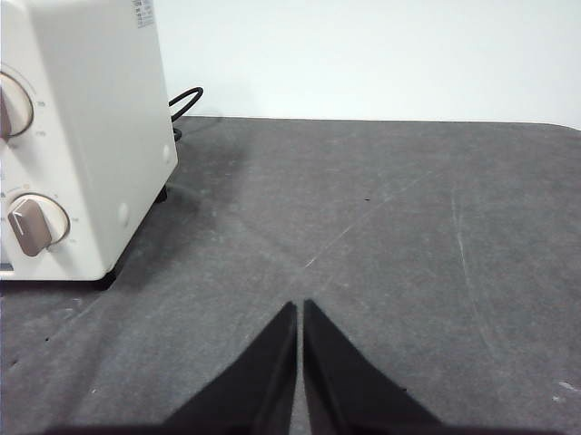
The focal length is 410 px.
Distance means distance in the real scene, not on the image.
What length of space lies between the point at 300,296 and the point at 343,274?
1.83 inches

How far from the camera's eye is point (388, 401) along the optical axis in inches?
2.81

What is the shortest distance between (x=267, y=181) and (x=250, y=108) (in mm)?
250

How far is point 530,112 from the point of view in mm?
686

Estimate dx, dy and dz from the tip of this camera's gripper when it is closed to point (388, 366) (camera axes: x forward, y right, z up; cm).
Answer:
(14.2, 5.7, -6.8)

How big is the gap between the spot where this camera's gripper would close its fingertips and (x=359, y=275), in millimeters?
228

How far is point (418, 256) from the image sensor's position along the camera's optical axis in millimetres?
368

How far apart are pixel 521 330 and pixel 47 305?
0.346 meters

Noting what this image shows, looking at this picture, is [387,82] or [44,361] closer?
[44,361]

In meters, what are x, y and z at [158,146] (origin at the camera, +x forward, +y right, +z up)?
(0.393, -0.133, 0.067)

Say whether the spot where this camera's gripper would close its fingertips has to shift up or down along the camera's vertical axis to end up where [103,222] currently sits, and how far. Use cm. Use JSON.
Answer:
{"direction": "up", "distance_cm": 2.5}

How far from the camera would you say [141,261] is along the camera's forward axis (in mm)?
355

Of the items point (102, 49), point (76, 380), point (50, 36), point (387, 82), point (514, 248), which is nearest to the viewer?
point (50, 36)

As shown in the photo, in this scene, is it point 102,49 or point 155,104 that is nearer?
point 102,49

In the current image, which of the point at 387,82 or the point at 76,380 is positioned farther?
the point at 387,82

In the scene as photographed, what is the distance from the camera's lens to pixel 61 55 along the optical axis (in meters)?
0.230

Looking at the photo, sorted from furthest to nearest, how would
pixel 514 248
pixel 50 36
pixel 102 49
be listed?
pixel 514 248 > pixel 102 49 > pixel 50 36

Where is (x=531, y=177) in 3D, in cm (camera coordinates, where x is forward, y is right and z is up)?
(51.6, 29.3, 4.9)

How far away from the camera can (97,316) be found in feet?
0.978

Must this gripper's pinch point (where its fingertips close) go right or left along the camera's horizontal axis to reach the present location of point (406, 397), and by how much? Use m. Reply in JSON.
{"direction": "right", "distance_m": 0.018}

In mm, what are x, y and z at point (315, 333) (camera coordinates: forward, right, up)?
(99, 4, -28)

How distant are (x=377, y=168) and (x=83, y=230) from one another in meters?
0.366

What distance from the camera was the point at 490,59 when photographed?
64.3cm

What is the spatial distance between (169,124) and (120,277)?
173 mm

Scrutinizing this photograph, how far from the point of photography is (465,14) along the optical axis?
610 millimetres

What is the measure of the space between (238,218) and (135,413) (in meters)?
0.218

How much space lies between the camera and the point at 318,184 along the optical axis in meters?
0.492
